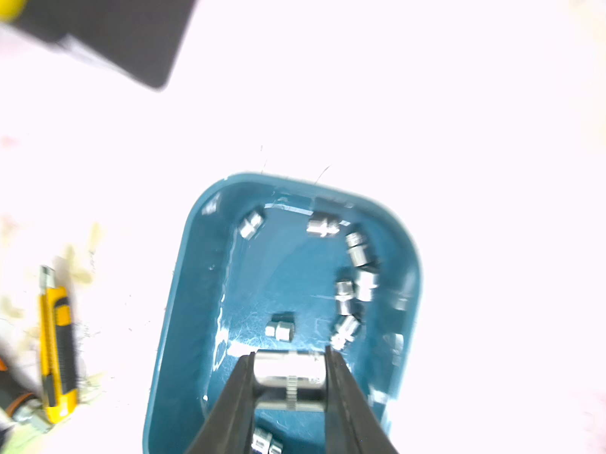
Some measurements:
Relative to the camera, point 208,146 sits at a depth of 24.9cm.
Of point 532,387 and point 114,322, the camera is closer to point 532,387.
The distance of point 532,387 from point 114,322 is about 39.0cm.
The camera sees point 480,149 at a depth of 21.7cm.
